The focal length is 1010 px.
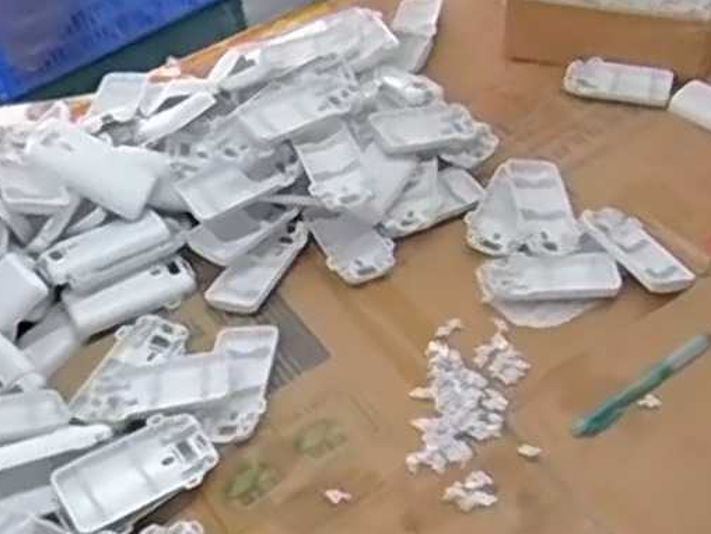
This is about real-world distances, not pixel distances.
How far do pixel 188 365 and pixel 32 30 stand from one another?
1491 mm

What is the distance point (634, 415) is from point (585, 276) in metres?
0.12

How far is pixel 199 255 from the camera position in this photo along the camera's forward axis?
2.526 feet

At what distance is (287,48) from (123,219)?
239mm

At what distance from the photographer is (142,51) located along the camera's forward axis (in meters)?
2.23

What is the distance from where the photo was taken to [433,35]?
3.039 ft

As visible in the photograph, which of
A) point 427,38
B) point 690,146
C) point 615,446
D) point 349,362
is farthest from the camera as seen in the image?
point 427,38

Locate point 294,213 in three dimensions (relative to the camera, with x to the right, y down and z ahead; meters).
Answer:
(-0.047, -0.041, 0.791)

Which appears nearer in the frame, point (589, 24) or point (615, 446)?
point (615, 446)

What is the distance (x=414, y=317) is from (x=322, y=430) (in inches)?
4.32

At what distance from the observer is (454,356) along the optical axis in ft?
2.30

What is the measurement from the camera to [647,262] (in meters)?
0.72

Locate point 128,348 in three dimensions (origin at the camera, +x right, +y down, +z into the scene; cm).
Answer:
(-16.0, 5.7, 73.8)

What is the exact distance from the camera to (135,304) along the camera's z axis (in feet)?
2.49

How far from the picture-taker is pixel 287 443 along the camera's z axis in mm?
674

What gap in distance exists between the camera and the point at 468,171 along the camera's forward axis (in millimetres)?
810

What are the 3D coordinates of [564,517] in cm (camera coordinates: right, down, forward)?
(12.7, 15.3, 61.1)

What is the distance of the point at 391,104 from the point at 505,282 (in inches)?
7.51

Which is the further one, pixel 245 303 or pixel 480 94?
pixel 480 94

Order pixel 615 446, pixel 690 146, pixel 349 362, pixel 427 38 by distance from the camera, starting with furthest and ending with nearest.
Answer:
pixel 427 38
pixel 690 146
pixel 349 362
pixel 615 446

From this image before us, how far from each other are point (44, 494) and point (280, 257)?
0.802 feet

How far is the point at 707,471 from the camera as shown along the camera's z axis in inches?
24.46

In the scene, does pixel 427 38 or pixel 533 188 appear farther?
pixel 427 38
